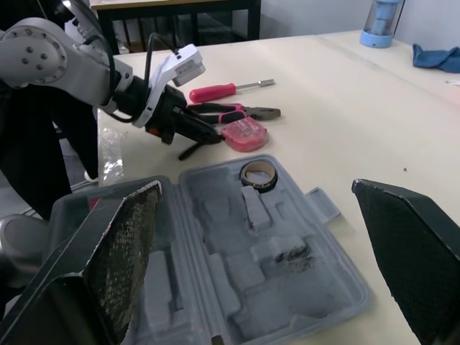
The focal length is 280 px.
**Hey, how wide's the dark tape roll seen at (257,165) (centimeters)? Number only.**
4.4

